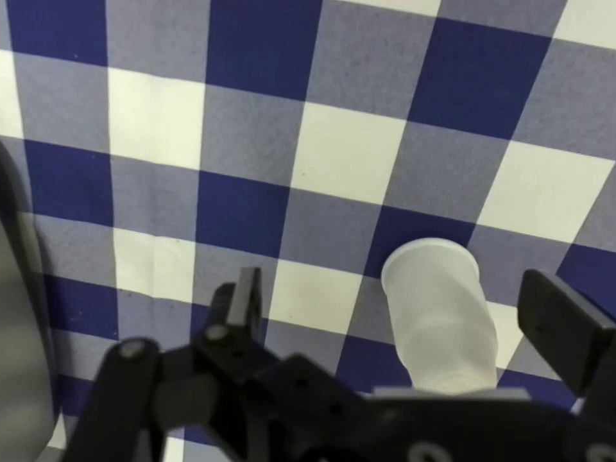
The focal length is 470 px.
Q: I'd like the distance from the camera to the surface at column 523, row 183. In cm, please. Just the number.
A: 20.3
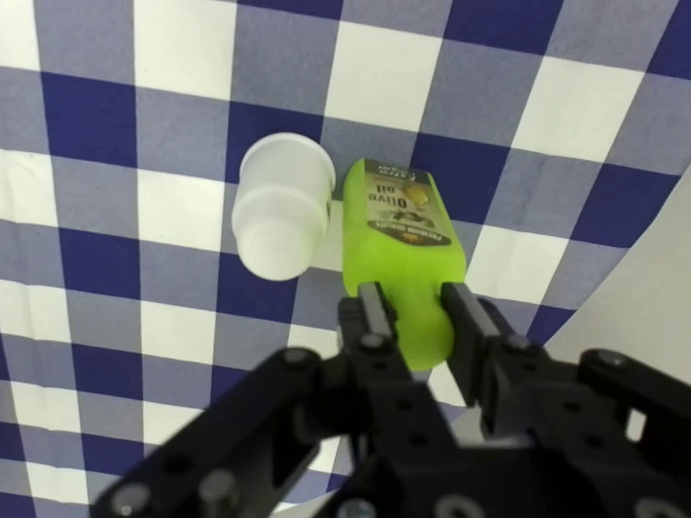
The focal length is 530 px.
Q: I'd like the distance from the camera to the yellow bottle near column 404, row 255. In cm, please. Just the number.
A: 17.1
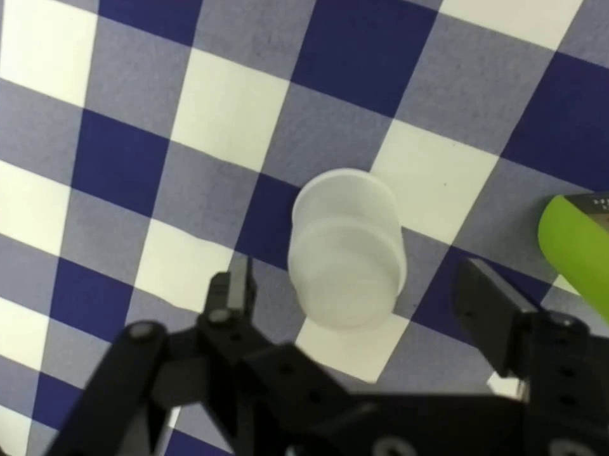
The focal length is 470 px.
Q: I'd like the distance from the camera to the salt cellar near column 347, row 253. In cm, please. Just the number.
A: 14.1
